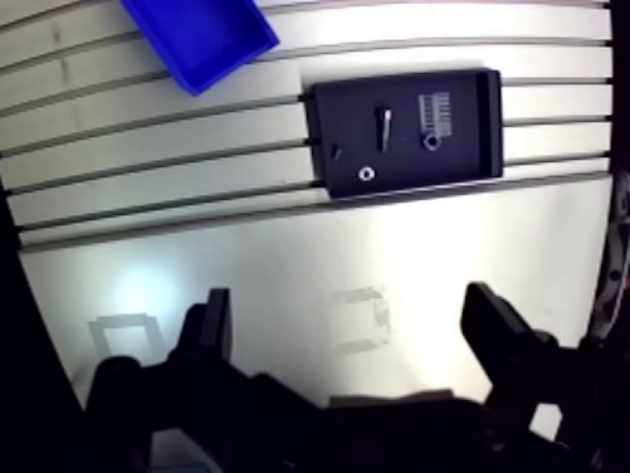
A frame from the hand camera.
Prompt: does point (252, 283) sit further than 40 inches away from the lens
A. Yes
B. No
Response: B. No

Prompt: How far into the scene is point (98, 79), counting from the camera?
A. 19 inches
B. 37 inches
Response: A. 19 inches

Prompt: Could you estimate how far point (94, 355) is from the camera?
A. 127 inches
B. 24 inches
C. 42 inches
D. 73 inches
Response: B. 24 inches

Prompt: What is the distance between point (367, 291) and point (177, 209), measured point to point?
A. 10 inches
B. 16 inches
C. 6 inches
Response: A. 10 inches

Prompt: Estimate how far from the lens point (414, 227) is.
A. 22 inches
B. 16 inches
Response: A. 22 inches

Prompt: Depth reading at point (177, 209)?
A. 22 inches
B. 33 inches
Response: A. 22 inches

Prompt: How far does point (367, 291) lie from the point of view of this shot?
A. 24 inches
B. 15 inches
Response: A. 24 inches

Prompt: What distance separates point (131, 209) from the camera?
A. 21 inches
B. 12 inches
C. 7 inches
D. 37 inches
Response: A. 21 inches

